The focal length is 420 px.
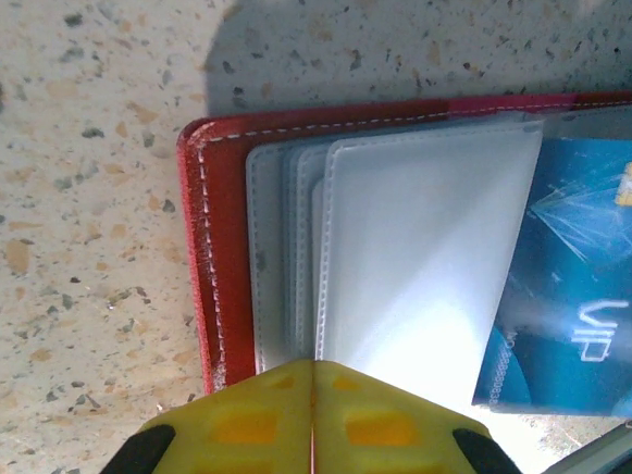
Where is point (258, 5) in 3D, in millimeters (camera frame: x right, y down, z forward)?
(-9, -38, 68)

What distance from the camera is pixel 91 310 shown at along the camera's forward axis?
7.6 cm

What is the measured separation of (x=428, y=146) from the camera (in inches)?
3.23

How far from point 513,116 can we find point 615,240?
45mm

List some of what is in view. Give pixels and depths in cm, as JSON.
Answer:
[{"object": "blue credit card", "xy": [579, 294], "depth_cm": 11.6}, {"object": "red cover", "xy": [225, 272], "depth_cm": 7.9}]

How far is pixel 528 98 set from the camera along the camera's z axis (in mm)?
102

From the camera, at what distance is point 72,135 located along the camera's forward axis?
6.3 cm

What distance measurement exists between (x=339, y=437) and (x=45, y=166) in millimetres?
60

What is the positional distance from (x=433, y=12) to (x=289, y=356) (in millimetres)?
77

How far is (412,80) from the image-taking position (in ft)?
0.29

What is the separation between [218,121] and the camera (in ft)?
0.22

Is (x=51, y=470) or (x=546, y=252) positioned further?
(x=546, y=252)

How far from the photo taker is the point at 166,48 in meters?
0.06

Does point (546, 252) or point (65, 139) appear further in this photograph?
point (546, 252)

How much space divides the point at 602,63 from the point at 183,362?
0.436 feet

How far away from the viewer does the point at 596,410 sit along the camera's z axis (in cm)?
13.2

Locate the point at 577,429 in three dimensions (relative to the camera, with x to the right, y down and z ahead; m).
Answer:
(0.139, 0.103, 0.229)
